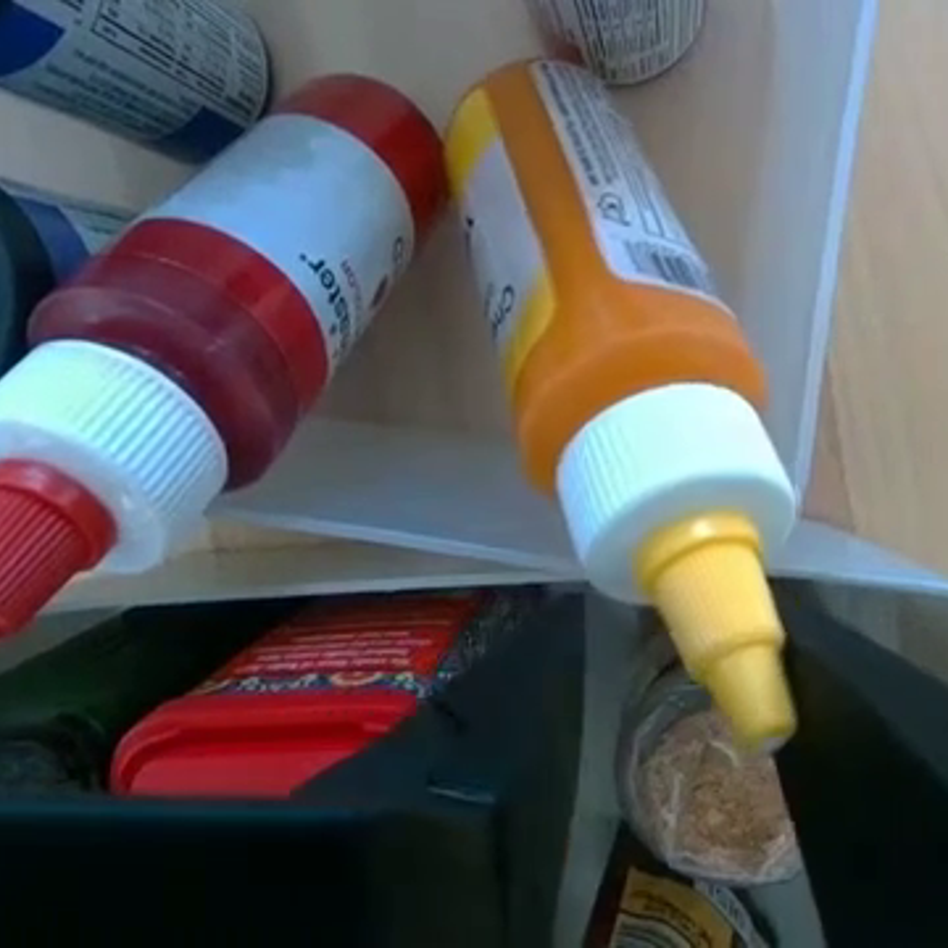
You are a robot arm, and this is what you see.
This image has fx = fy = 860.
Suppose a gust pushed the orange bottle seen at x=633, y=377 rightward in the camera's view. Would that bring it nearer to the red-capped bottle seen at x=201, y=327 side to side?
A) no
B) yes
A
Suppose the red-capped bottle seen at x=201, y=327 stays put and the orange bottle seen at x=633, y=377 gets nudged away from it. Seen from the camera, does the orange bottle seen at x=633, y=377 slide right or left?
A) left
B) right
B
